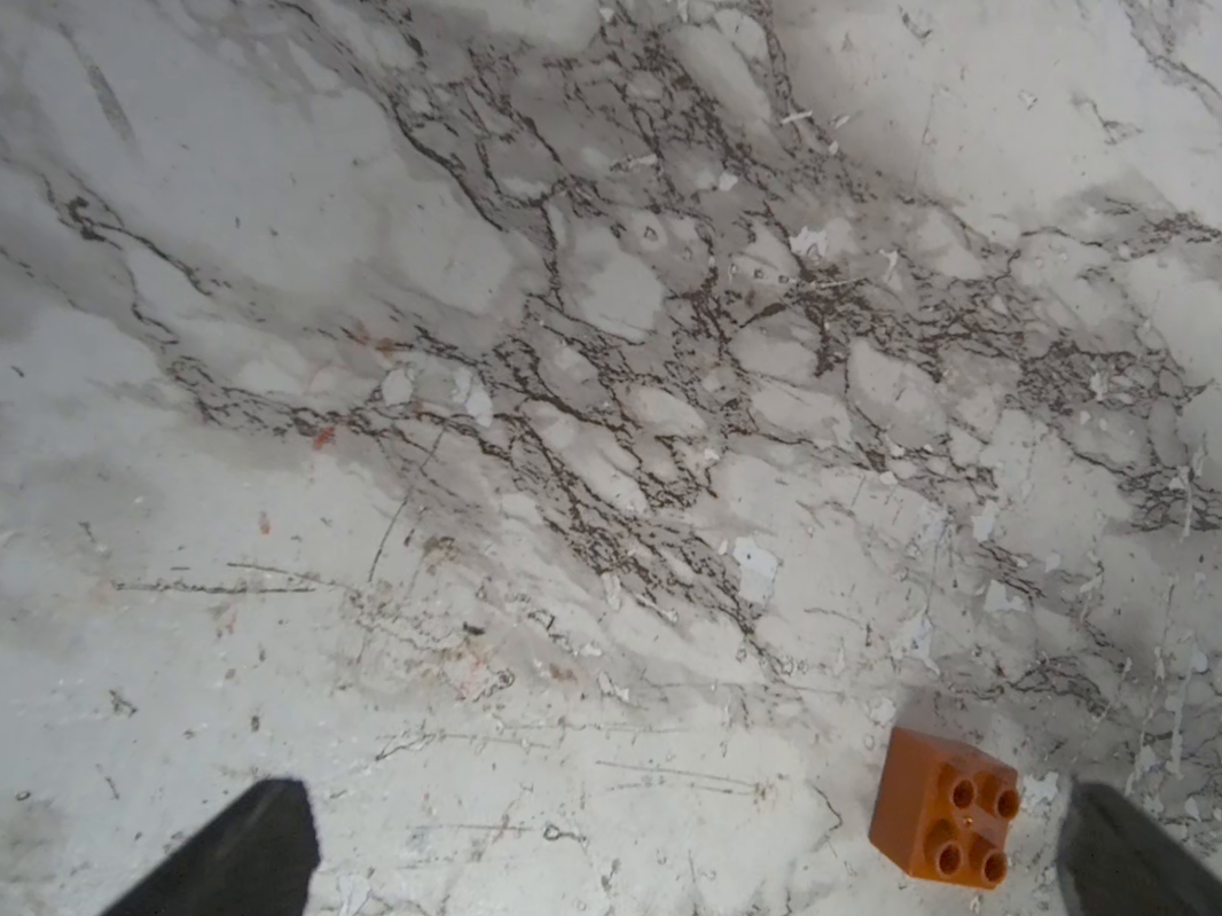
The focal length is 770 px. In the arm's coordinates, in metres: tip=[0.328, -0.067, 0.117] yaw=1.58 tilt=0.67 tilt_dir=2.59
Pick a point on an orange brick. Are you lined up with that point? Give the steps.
Orange brick: pixel (950, 800)
Where the gripper would land, going straight down: (512, 629)
Error right in the picture ≈ 0.113 m
Error up in the picture ≈ -0.047 m
Picture right, in the arm's axes = (cos(yaw), sin(yaw)) = (cos(1.58), sin(1.58)) = (-0.009, 1.000)
Picture up, in the arm's axes = (-sin(yaw), cos(yaw)) = (-1.000, -0.009)
Move = error right × picture right + error up × picture up = 0.113 × (-0.009, 1.000) + (-0.047) × (-1.000, -0.009) = (0.046, 0.113) m
Target = tip + move = (0.328, -0.067) + (0.046, 0.113) = (0.374, 0.046) m
Length of the move = √(0.046² + 0.113²) = 0.122 m
Lined up (within 0.02 m)? 0.122 ≥ 0.02, so no
